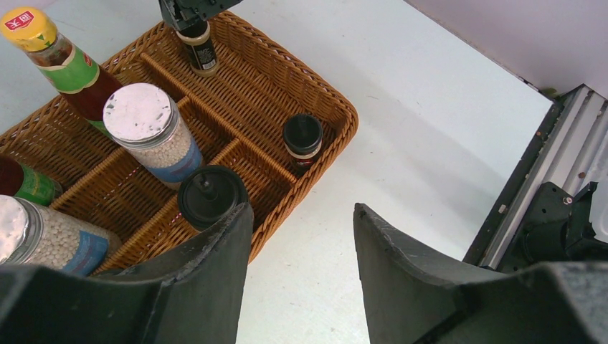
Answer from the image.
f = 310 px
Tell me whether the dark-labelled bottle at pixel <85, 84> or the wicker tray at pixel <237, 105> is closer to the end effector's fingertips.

The dark-labelled bottle

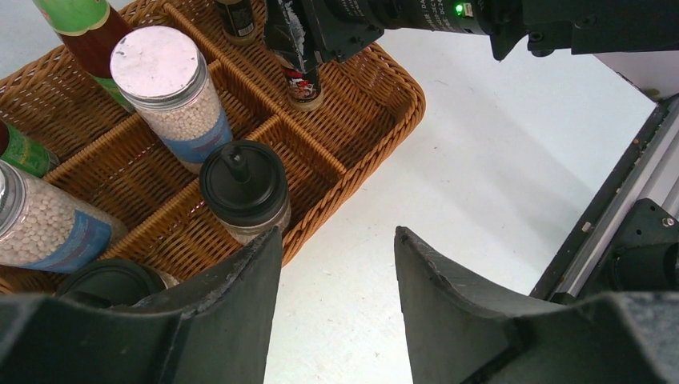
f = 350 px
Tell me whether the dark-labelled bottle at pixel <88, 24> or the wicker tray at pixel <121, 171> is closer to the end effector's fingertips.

The dark-labelled bottle

